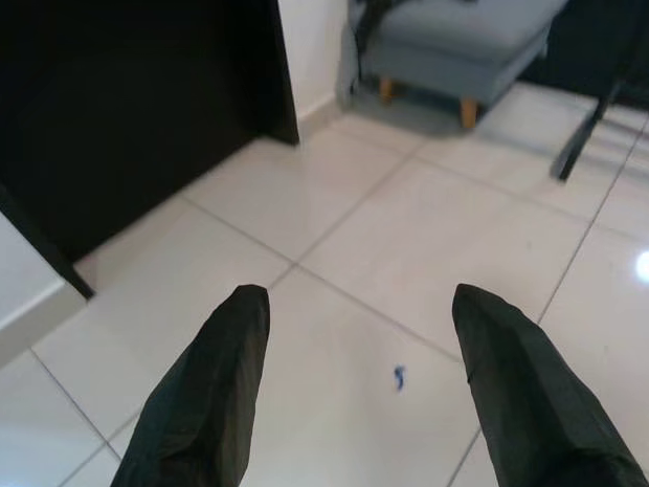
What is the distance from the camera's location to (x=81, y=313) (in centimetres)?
103.9

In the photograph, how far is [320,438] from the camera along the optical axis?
0.812 meters

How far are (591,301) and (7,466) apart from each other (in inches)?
49.43

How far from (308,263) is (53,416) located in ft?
2.089

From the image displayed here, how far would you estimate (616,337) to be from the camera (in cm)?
88.2

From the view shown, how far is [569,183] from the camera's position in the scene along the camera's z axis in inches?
47.19

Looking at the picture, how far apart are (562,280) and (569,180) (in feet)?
1.217

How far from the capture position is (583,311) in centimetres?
93.0

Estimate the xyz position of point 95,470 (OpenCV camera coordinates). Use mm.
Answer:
(-436, 434, 810)

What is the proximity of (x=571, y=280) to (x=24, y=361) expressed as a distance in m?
1.272

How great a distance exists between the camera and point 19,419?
88.4 cm

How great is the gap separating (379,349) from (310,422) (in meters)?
0.209

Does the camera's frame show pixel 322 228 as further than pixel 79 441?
Yes

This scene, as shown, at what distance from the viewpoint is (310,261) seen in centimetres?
109.1

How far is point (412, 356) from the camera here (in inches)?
35.42

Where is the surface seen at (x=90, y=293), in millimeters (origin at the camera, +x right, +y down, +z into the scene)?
(-584, 126, 1060)

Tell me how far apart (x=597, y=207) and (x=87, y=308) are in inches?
52.80

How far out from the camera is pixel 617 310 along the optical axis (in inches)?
36.38

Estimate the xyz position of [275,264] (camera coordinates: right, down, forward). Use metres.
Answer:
(-0.125, 0.054, 1.090)

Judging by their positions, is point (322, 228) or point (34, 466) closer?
point (34, 466)
